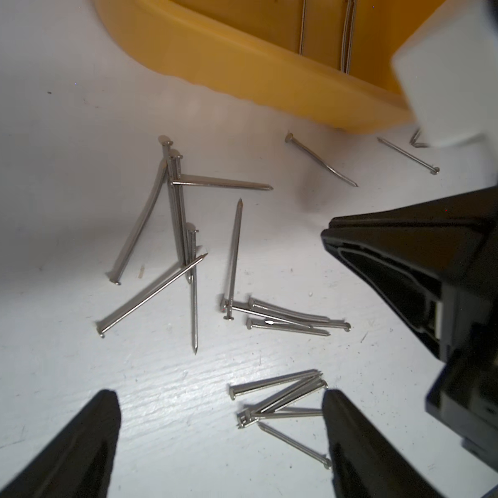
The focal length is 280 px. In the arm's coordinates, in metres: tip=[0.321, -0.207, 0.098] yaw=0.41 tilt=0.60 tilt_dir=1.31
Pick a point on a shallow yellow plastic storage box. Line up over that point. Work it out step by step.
Shallow yellow plastic storage box: pixel (260, 73)
Where the gripper would land: (170, 330)
Gap right in the picture ≈ 0.036 m
Gap up in the picture ≈ 0.131 m
Picture right, in the arm's axes = (cos(yaw), sin(yaw)) = (cos(0.41), sin(0.41)) = (0.917, 0.399)
Picture up, in the arm's axes = (-sin(yaw), cos(yaw)) = (-0.399, 0.917)
Move = gap right × picture right + gap up × picture up = 0.036 × (0.917, 0.399) + 0.131 × (-0.399, 0.917) = (-0.019, 0.134) m
Target = tip + move = (0.321, -0.207) + (-0.019, 0.134) = (0.302, -0.073) m
Length of the move = √((-0.019)² + 0.134²) = 0.135 m
Already lined up (within 0.02 m)? 0.135 ≥ 0.02, so no
